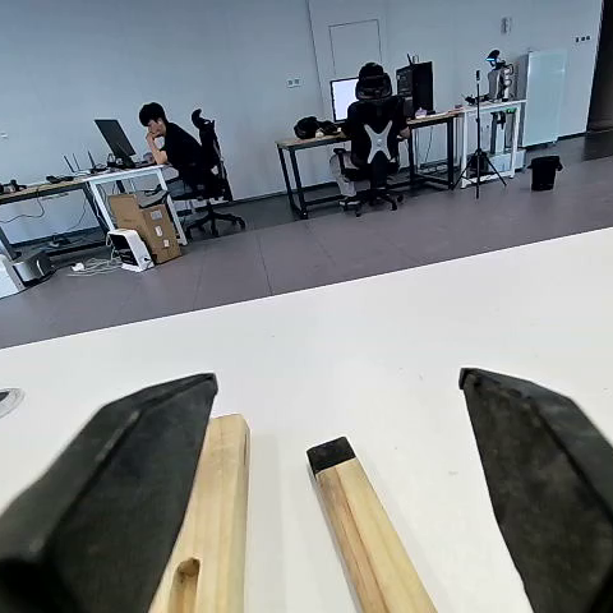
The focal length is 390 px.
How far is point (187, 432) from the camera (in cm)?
8.4
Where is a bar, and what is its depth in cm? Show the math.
Location: (364, 537)
Opposite edges: (337, 548), (389, 521)
Size in the image = √((389 - 337)² + (548 - 521)²) = 59 px
Actual size ≈ 2.7 cm
Depth = focal length × actual size / size in the image = 390 × 2.7 / 59 = 17.8 cm
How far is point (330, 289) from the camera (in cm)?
42.3
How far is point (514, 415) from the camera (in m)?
0.074
